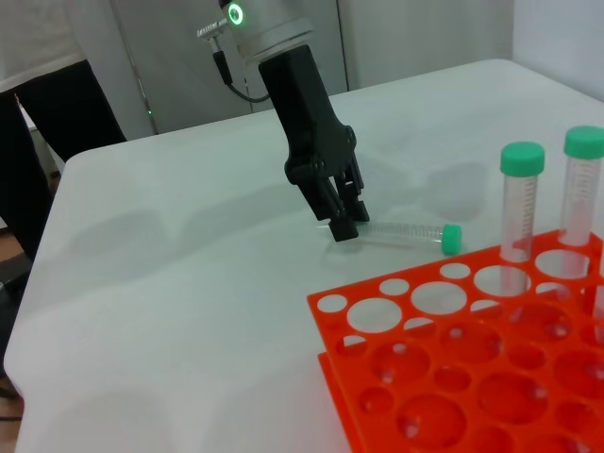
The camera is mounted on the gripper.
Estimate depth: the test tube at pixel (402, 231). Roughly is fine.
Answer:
Approximately 0.48 meters
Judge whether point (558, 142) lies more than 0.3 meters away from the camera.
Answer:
Yes
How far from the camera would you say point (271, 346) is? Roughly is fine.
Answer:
Approximately 0.39 meters
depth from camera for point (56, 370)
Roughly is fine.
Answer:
Approximately 0.39 meters
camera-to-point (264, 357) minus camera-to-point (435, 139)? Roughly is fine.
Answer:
Approximately -0.25 meters
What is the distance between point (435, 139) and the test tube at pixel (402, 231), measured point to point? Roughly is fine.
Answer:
Approximately 0.19 meters
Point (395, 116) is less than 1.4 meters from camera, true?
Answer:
Yes
